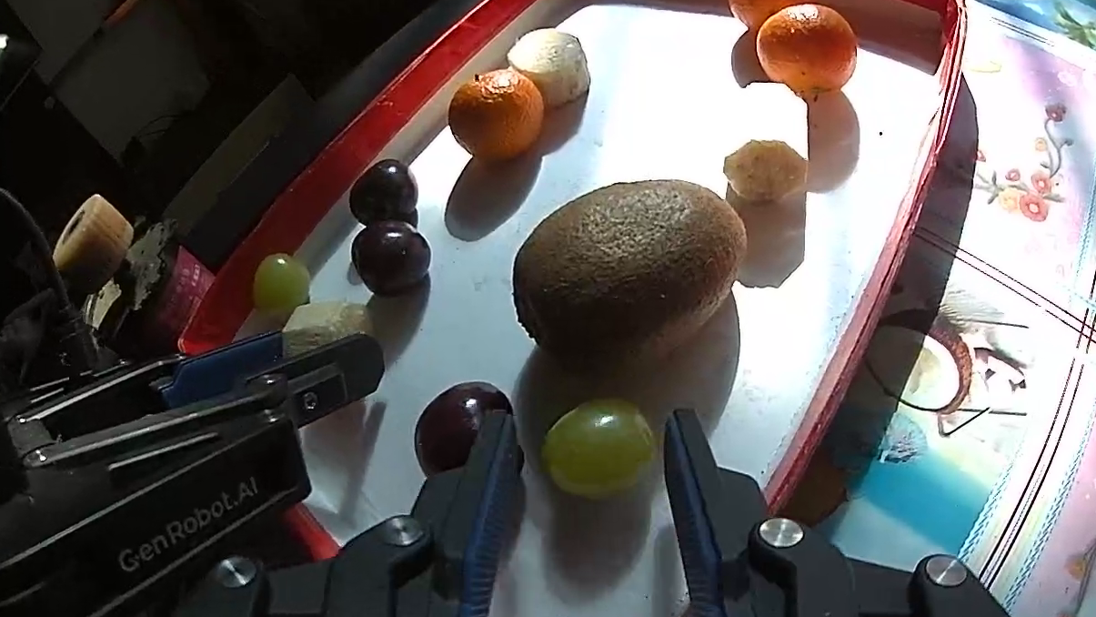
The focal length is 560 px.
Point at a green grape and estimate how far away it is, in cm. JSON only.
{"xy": [598, 449], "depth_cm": 11.2}
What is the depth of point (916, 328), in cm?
13.6
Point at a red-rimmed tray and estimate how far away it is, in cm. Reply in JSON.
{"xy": [949, 70], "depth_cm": 14.4}
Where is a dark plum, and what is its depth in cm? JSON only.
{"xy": [457, 426], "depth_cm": 13.1}
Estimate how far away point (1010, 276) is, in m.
0.134
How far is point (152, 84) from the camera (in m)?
1.320
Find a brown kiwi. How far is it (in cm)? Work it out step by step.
Pixel: (630, 261)
Endpoints: (516, 312), (739, 217)
Apparent size = sqrt((739 - 516)**2 + (312 - 217)**2) = 242 px
Real size ~ 6.1 cm
Depth = focal length * real size / apparent size = 560 * 6.1 / 242 = 14.1 cm
